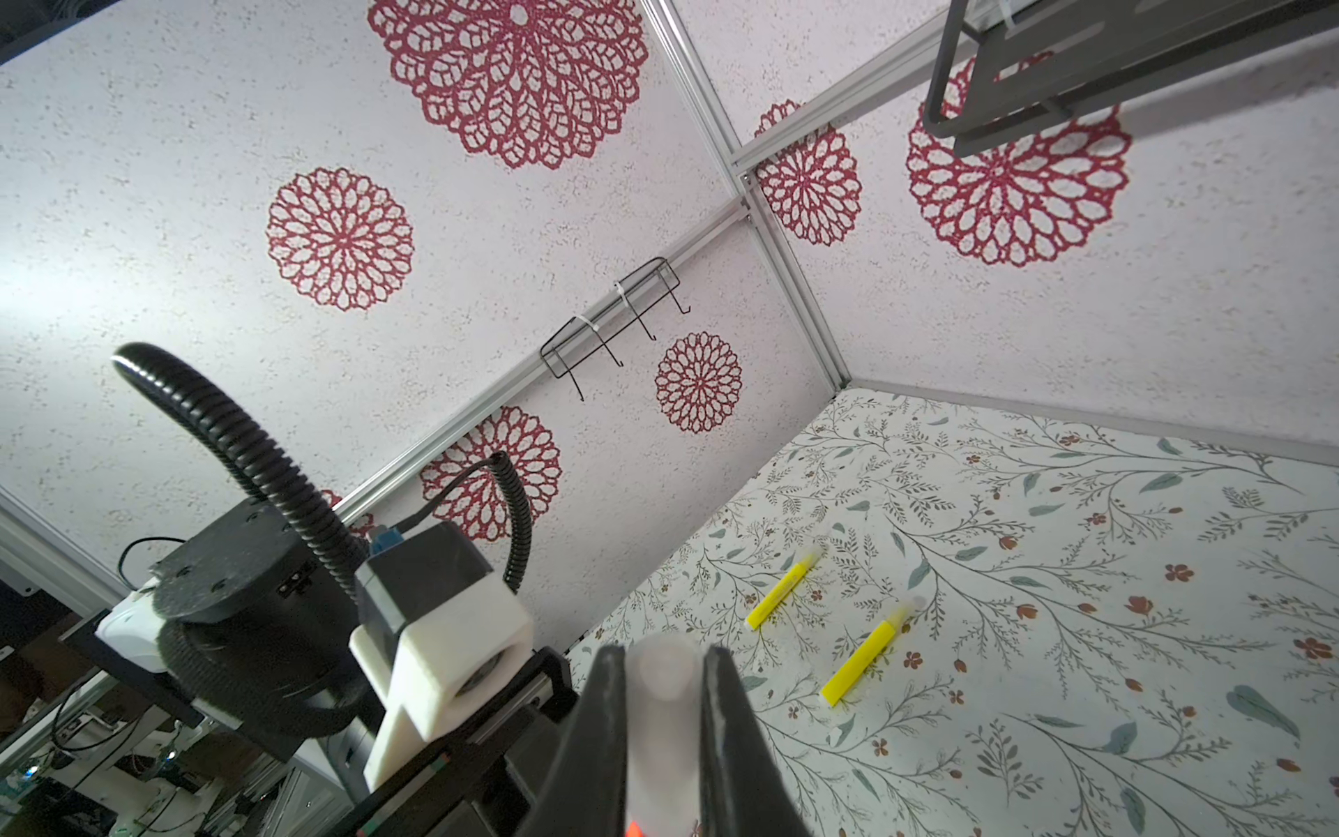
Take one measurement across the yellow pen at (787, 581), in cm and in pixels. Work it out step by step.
Actual size ≈ 12.2 cm
Endpoints: (749, 625), (816, 550)
Apparent size = √((816 - 749)² + (625 - 550)²) = 101 px
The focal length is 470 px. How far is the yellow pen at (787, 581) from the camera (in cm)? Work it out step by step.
Distance from the camera = focal length · actual size / apparent size = 470 · 12.2 / 101 = 56.8 cm
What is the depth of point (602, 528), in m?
0.815
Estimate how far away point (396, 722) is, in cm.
14.0
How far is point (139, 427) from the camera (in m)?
0.581
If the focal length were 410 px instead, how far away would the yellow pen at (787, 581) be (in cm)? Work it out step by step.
Distance from the camera = focal length · actual size / apparent size = 410 · 12.2 / 101 = 49.5 cm
